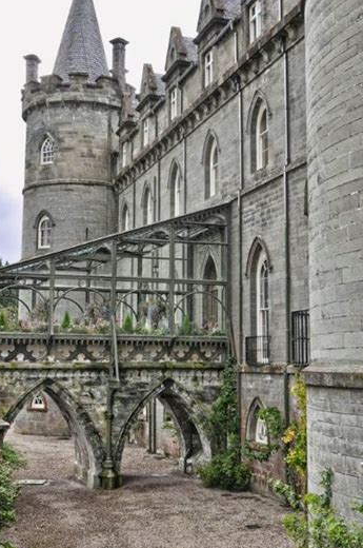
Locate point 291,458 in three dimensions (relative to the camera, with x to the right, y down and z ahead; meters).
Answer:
(1.88, 3.15, 13.25)

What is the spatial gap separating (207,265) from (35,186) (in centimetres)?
1316

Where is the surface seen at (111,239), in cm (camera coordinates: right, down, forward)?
(-190, -92, 2075)

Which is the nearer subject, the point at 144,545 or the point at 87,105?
the point at 144,545

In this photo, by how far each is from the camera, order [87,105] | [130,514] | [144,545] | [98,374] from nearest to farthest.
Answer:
[144,545] < [130,514] < [98,374] < [87,105]

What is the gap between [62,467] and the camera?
23.1 m

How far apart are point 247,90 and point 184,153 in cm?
515

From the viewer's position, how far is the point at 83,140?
33486mm

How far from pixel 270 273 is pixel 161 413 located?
9.29 meters

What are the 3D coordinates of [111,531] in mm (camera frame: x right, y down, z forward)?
(-1374, 5009, 15086)

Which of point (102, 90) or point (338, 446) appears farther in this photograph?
point (102, 90)

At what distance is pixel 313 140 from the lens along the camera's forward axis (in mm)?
10166

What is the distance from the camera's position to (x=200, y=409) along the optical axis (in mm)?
20523

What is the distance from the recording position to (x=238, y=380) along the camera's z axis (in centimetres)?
2035

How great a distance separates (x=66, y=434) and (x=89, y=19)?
18.7 m

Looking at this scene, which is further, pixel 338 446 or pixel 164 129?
pixel 164 129

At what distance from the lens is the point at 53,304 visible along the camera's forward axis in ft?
64.0

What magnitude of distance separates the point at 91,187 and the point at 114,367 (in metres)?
15.0

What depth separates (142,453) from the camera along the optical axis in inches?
1042

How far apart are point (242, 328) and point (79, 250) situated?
191 inches

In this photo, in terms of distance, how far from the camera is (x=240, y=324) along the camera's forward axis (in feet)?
66.8

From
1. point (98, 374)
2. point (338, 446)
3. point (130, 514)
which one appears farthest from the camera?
point (98, 374)

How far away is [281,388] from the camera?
58.2ft
